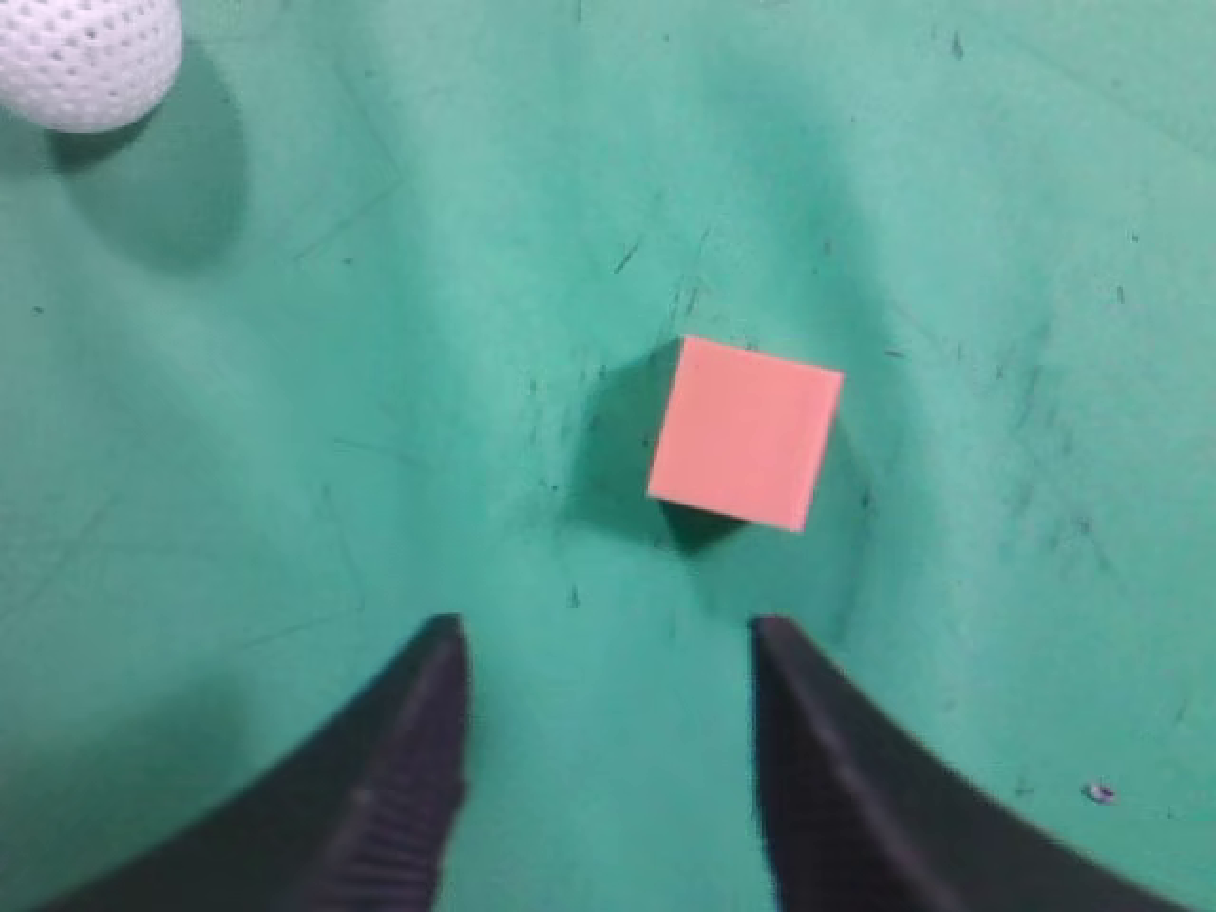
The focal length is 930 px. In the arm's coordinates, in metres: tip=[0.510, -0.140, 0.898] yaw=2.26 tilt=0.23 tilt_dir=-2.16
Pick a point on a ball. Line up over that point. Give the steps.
Ball: pixel (86, 57)
Going straight down, the gripper lands at: (621, 462)
Offset right in the picture ≈ -0.094 m
Offset up in the picture ≈ 0.079 m
Picture right, in the arm's axes = (cos(yaw), sin(yaw)) = (cos(2.26), sin(2.26)) = (-0.636, 0.772)
Picture up, in the arm's axes = (-sin(yaw), cos(yaw)) = (-0.772, -0.636)
Move = offset right * picture right + offset up * picture up = -0.094 * (-0.636, 0.772) + 0.079 * (-0.772, -0.636) = (-0.001, -0.123) m
Goal = tip + move = (0.510, -0.140) + (-0.001, -0.123) = (0.509, -0.263) m
Distance to move = sqrt((-0.001)^2 + (-0.123)^2) = 0.123 m
Lined up before moving (within 0.02 m)? 0.123 >= 0.02, so no
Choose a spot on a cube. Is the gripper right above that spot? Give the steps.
Cube: pixel (745, 430)
Going straight down, the gripper lands at: (621, 462)
Offset right in the picture ≈ 0.024 m
Offset up in the picture ≈ 0.013 m
Picture right, in the arm's axes = (cos(yaw), sin(yaw)) = (cos(2.26), sin(2.26)) = (-0.636, 0.772)
Picture up, in the arm's axes = (-sin(yaw), cos(yaw)) = (-0.772, -0.636)
Move = offset right * picture right + offset up * picture up = 0.024 * (-0.636, 0.772) + 0.013 * (-0.772, -0.636) = (-0.025, 0.010) m
Goal = tip + move = (0.510, -0.140) + (-0.025, 0.010) = (0.485, -0.130) m
Distance to move = sqrt((-0.025)^2 + 0.010^2) = 0.027 m
Lined up (within 0.02 m)? 0.027 >= 0.02, so no
